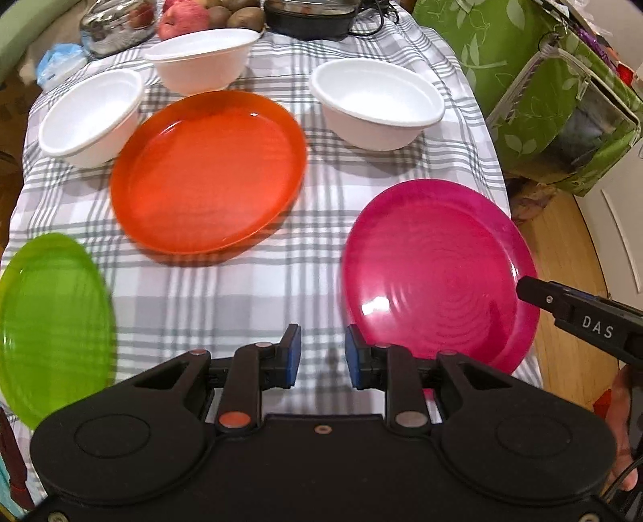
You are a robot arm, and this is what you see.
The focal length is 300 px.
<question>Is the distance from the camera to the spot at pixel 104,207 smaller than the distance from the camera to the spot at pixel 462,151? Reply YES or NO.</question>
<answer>YES</answer>
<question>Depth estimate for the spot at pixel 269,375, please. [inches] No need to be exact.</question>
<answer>roughly 4 inches</answer>
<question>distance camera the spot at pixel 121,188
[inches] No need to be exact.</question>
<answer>roughly 9 inches</answer>
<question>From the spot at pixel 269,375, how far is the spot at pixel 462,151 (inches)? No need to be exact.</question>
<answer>roughly 13 inches</answer>
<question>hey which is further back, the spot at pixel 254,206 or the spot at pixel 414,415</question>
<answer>the spot at pixel 254,206</answer>
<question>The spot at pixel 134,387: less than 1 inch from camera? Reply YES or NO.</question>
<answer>NO</answer>
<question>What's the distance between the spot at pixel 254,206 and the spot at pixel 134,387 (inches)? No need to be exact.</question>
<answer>roughly 8 inches</answer>
